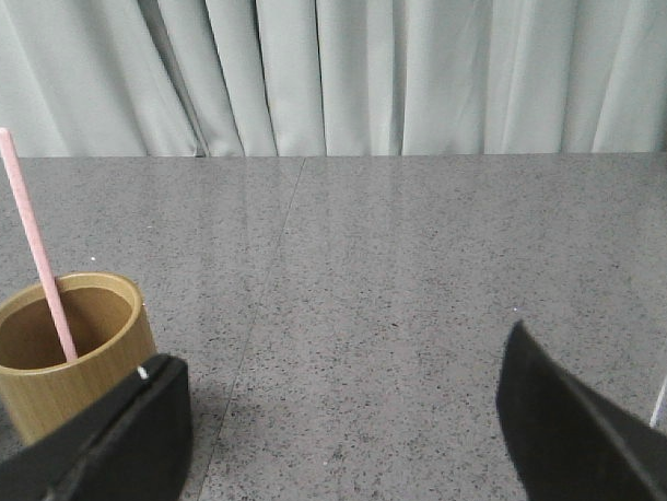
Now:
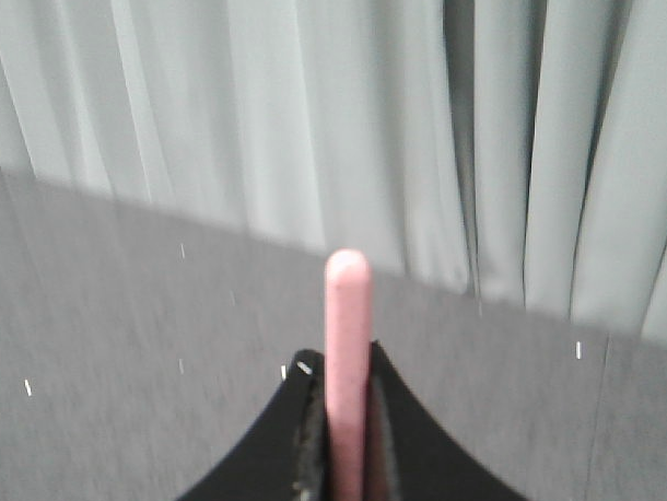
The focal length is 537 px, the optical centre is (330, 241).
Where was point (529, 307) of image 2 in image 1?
[247, 153]
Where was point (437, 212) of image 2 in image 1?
[157, 92]
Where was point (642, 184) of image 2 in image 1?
[289, 31]
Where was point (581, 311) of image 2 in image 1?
[284, 147]
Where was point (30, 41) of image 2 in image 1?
out of view
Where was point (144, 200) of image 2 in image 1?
out of view
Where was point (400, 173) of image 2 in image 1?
[116, 64]
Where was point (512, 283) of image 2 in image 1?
[230, 138]
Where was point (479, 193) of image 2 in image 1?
[181, 64]
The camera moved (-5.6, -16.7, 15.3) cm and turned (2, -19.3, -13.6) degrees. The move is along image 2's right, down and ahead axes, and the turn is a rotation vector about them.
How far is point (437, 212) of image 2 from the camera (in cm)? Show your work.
Same point in image 1: (157, 92)
Lens distortion: small
Without the rotation = (157, 92) rotated by (-2, 19.3, 13.6) degrees = (378, 103)
Parallax in y = 103 - 212 = -109 px
Pixels from centre = 103 - 241 = -138 px
Depth = (focal length * move down - pixels from centre * move ahead) / parallax = (537 * (-16.7) - (-138) * 15.3) / (-109) = (-8967.9 - (-2111.4)) / (-109) = -6856.5 / (-109) = 62.9 cm
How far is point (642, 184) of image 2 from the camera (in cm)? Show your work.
Same point in image 1: (289, 31)
Lens distortion: small
Without the rotation = (289, 31) rotated by (-2, 19.3, 13.6) degrees = (522, 61)
Parallax in y = 61 - 184 = -123 px
Pixels from centre = 61 - 241 = -180 px
Depth = (focal length * move down - pixels from centre * move ahead) / parallax = (537 * (-16.7) - (-180) * 15.3) / (-123) = (-8967.9 - (-2754)) / (-123) = -6213.9 / (-123) = 50.5 cm
